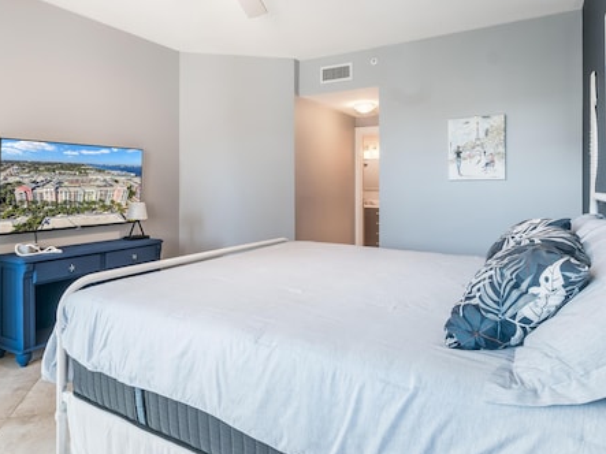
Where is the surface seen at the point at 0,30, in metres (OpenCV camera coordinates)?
(-2.17, -1.41, 2.86)

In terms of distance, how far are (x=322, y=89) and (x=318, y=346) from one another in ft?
12.1

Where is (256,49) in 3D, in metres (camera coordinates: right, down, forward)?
(-0.48, -1.83, 4.14)

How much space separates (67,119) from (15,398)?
2.09m

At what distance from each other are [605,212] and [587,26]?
4.85 ft

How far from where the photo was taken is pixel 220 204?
4.43 metres

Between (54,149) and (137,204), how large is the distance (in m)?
0.78

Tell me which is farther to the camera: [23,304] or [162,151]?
[162,151]

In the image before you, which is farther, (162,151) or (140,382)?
(162,151)

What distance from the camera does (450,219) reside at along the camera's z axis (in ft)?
12.5

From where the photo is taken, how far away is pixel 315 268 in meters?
2.18

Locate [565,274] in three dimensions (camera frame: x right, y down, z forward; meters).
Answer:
(0.61, 0.11, 0.98)

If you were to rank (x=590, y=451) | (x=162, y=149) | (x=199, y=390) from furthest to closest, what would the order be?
(x=162, y=149)
(x=199, y=390)
(x=590, y=451)

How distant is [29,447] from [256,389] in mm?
1482

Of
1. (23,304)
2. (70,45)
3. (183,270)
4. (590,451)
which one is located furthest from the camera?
(70,45)

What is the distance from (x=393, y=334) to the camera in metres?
1.21

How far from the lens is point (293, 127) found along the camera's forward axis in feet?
14.3

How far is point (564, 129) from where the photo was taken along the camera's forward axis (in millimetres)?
3322

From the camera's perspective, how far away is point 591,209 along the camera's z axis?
95.1 inches

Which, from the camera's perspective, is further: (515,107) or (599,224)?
(515,107)

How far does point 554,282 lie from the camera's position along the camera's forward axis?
38.6 inches

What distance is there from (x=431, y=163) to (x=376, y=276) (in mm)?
2214

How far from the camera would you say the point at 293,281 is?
1.90m
